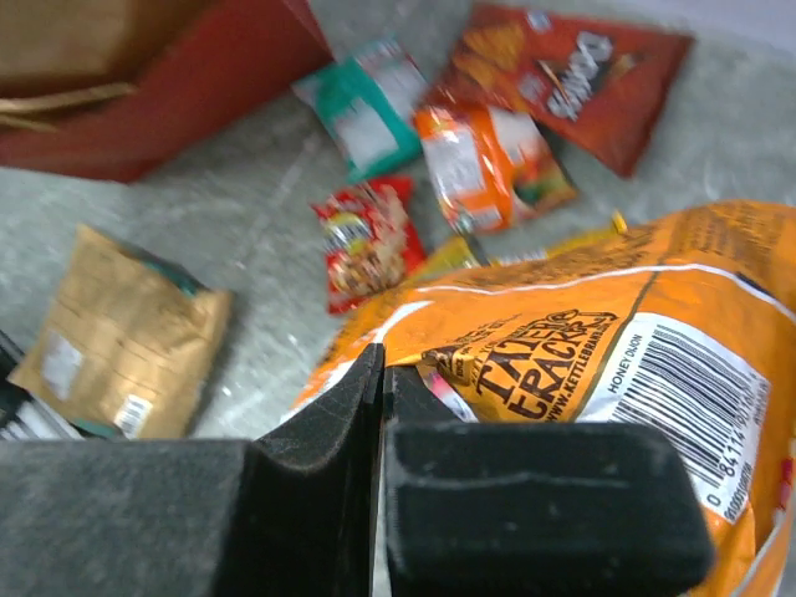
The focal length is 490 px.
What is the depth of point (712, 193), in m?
0.448
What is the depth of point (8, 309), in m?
0.647
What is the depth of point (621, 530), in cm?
3.0
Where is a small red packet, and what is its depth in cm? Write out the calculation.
Position in the image: (374, 248)
Endpoints: (326, 251), (417, 236)
Apparent span = √((417 − 326)² + (251 − 236)²) = 92 px
Physical span ≈ 9.3 cm
Distance = focal length × physical span ÷ apparent span = 490 × 9.3 ÷ 92 = 49.5 cm
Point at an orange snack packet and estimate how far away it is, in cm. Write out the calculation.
Position in the image: (495, 171)
Endpoints: (477, 106), (516, 222)
Apparent span = √((516 − 477)² + (222 − 106)²) = 122 px
Physical span ≈ 11.6 cm
Distance = focal length × physical span ÷ apparent span = 490 × 11.6 ÷ 122 = 46.6 cm
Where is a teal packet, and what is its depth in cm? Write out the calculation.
Position in the image: (366, 96)
Endpoints: (331, 134), (425, 81)
Apparent span = √((425 − 331)² + (134 − 81)²) = 108 px
Physical span ≈ 11.9 cm
Distance = focal length × physical span ÷ apparent span = 490 × 11.9 ÷ 108 = 54.0 cm
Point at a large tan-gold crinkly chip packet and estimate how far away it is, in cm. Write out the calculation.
Position in the image: (120, 360)
Endpoints: (86, 429), (162, 263)
Apparent span = √((162 − 86)² + (429 − 263)²) = 183 px
Physical span ≈ 20.1 cm
Distance = focal length × physical span ÷ apparent span = 490 × 20.1 ÷ 183 = 53.8 cm
